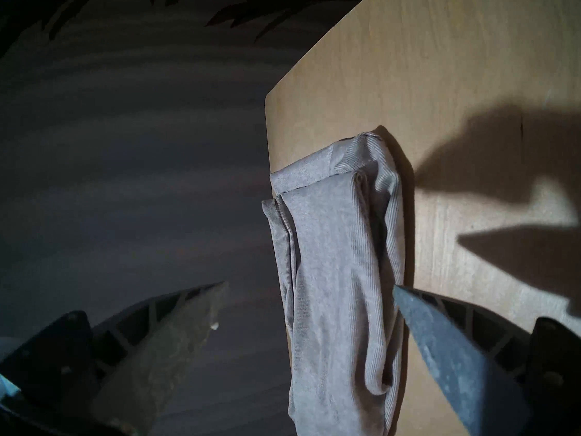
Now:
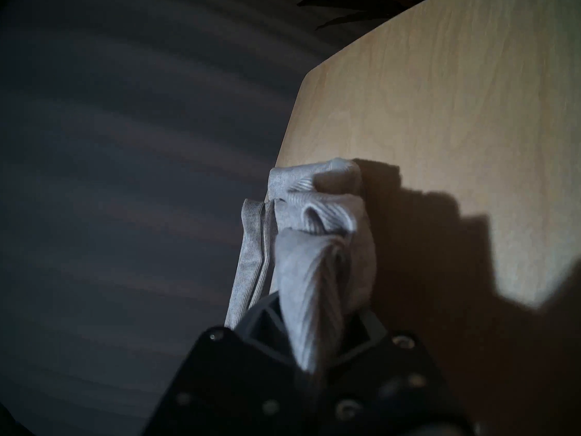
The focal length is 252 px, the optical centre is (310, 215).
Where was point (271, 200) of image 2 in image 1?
[278, 195]
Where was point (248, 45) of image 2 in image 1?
[205, 78]
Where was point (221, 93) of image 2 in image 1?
[200, 128]
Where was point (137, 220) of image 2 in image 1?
[175, 257]
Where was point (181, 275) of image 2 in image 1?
[229, 287]
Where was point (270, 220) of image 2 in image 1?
[283, 208]
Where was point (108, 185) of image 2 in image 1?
[141, 239]
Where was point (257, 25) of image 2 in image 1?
[205, 58]
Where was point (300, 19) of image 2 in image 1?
[238, 37]
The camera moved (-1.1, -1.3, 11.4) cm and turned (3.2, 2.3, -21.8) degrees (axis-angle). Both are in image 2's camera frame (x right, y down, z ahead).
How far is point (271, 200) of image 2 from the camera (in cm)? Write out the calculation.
In image 1: (278, 195)
Lens distortion: small
Corrected for the turn = (278, 195) rotated by (-3.2, -2.3, 21.8) degrees = (275, 196)
Disparity in x = 275 − 271 = 4 px, too small to triangulate
Depth by eye ≈ 24.7 cm
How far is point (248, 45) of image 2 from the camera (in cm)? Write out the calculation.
In image 1: (205, 78)
Lens distortion: too large to triangulate
Depth by eye ≈ 72.7 cm
